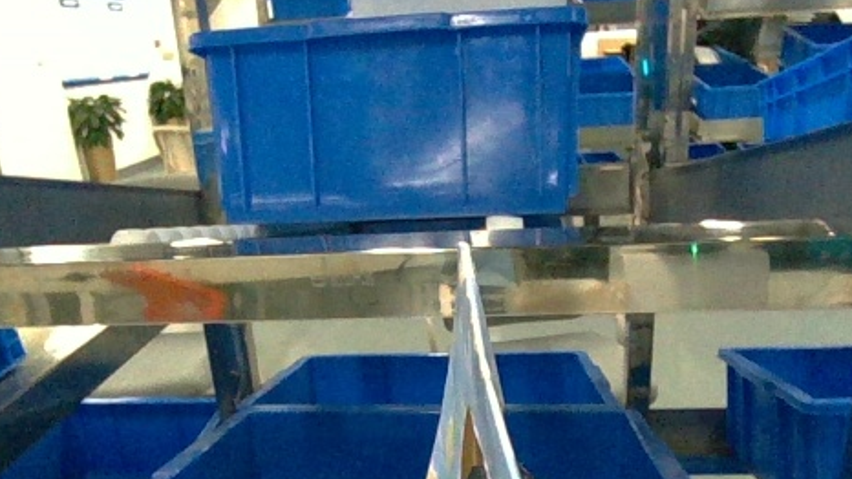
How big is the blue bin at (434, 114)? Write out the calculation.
Actual size ≈ 32.2 cm
Edge pixels: (215, 123), (575, 109)
Size in the image = √((575 - 215)² + (123 - 109)²) = 360 px
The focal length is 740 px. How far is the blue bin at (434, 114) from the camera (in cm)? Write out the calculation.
Distance from the camera = focal length · actual size / size in the image = 740 · 32.2 / 360 = 66.2 cm
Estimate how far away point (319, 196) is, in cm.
66.9
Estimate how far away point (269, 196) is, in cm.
67.7
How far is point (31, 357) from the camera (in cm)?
79.4
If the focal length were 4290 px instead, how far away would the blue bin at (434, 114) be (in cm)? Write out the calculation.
Distance from the camera = focal length · actual size / size in the image = 4290 · 32.2 / 360 = 383.7 cm
